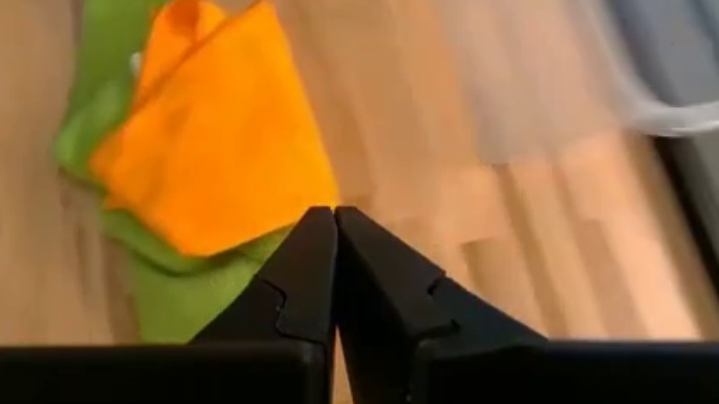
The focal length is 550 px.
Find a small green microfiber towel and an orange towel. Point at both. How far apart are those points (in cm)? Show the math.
Small green microfiber towel: pixel (186, 287), depth ≈ 28.6 cm
Orange towel: pixel (210, 162), depth ≈ 29.4 cm
Gap in the image plane ≈ 6.5 cm
Depth gap = 29.4 − 28.6 = 0.8 cm
Total distance = √(gap in the image plane² + depth gap²) = √(6.5² + 0.8²) = 6.5 cm
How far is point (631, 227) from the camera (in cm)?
39.9
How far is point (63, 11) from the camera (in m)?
0.36
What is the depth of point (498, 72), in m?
0.42
